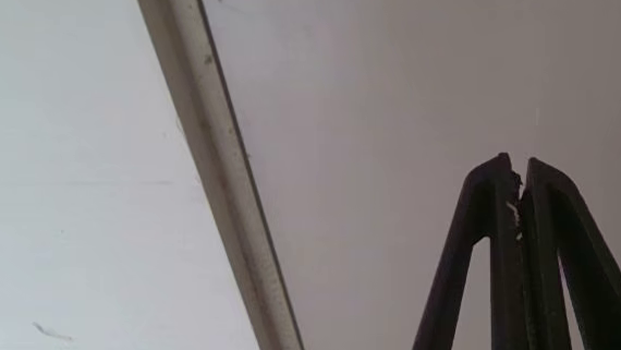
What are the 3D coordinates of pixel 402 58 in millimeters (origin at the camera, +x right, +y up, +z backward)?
(75, 94, -574)

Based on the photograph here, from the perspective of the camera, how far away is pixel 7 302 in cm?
82.1

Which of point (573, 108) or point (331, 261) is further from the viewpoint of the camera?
point (331, 261)

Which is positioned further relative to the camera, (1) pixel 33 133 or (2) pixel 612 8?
(1) pixel 33 133

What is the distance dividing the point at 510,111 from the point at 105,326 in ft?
1.640

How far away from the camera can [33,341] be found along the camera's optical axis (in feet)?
2.824

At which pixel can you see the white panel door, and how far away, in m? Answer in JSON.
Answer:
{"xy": [539, 9], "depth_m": 0.522}

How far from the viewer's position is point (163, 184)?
26.28 inches

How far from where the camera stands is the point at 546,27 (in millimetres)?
529

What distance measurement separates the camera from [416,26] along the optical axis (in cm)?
55.4

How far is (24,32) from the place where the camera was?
23.54 inches

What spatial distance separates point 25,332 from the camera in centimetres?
85.1

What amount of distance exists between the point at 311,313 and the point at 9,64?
0.371 m

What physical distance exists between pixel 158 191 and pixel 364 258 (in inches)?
8.04

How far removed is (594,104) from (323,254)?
12.15 inches

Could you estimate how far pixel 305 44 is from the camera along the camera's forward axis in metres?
0.585

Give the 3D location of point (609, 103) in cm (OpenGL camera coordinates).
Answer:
(24.5, 6.1, -55.5)

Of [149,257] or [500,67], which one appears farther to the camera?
[149,257]
